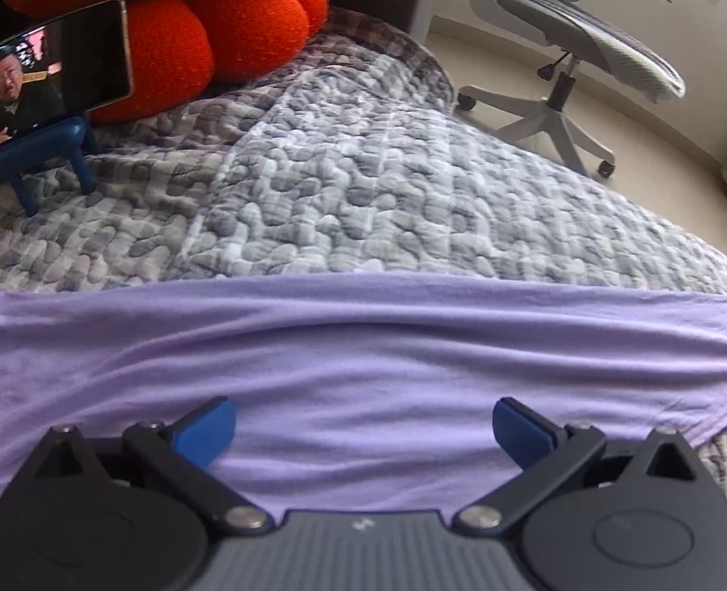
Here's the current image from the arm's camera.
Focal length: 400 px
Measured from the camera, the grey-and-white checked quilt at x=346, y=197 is 0.23 m away.
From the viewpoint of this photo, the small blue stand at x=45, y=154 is 0.19 m away.
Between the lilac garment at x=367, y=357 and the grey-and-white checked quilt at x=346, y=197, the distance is 0.10 m.
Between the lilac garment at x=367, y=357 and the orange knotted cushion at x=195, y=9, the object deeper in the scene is the orange knotted cushion.
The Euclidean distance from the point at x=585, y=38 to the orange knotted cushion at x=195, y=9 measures 0.83 m.
